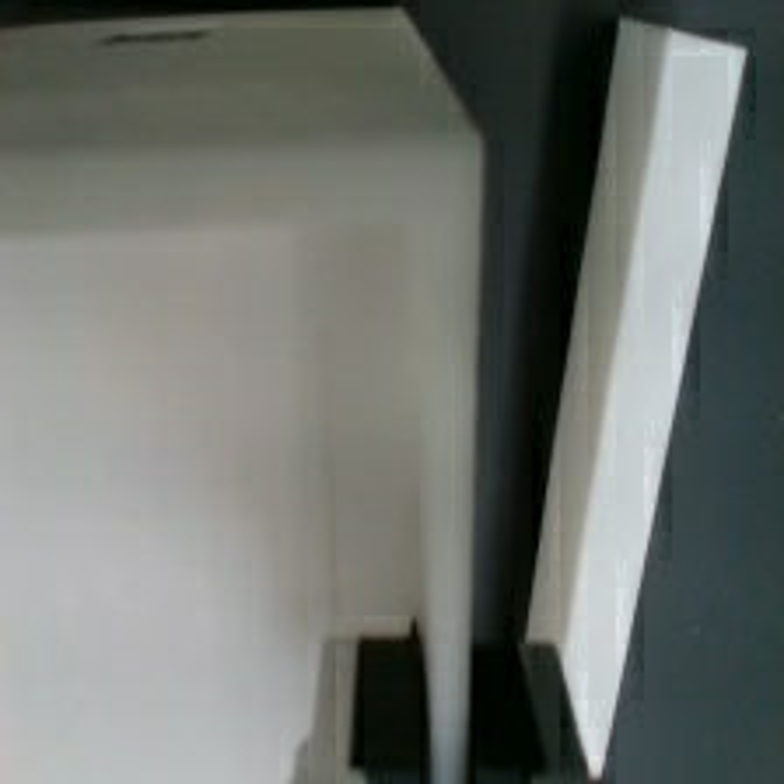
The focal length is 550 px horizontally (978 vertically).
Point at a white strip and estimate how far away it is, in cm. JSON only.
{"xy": [673, 96], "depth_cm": 14.0}
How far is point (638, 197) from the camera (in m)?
0.147
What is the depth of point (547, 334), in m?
0.185
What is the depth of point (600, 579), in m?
0.171
